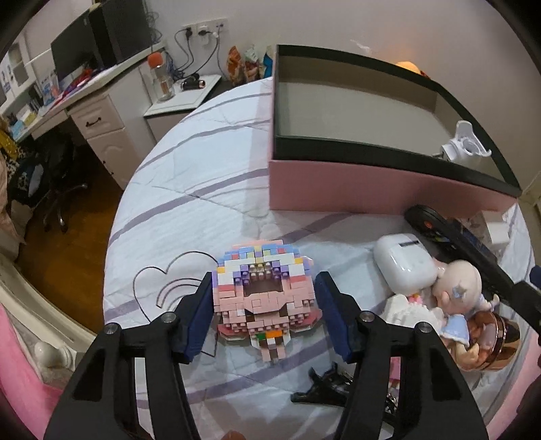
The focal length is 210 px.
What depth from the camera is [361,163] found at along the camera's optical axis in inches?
4.03

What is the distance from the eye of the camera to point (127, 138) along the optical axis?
2.353 ft

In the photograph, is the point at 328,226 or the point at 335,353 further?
the point at 328,226

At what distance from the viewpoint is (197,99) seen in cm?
77.6

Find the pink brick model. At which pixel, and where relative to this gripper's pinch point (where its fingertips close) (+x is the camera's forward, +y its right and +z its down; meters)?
(265, 298), offset (-0.036, 0.000, 0.001)

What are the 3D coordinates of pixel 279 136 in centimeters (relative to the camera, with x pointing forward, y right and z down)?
(9.5, 0.7, -4.2)

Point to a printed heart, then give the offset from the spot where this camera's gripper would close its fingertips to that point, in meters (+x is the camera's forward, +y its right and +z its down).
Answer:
(162, 288), offset (-0.017, -0.064, 0.006)

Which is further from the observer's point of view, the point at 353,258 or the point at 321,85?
the point at 321,85

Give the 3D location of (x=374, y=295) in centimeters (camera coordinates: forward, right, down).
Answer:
(10.9, 6.6, 4.5)

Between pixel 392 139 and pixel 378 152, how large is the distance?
12.5 centimetres

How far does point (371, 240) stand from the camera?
5.04 inches

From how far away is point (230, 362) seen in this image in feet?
0.306

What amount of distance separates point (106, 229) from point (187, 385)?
1.274 meters

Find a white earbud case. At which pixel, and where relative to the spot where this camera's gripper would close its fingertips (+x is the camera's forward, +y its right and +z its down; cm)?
[404, 262], offset (-3.0, 8.1, -1.1)

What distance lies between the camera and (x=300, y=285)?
0.326 feet

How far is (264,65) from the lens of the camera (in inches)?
30.04

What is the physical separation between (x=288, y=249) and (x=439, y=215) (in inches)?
4.00

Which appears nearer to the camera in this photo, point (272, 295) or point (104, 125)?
point (272, 295)

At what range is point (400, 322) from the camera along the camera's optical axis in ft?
0.272

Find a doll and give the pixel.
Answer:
(456, 288)

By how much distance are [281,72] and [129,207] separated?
0.841ft

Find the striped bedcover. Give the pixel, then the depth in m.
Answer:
(203, 189), 0.151 m

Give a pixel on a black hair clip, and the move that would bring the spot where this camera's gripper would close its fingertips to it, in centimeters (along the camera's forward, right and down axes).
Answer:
(328, 386), offset (-5.2, 3.2, 4.8)
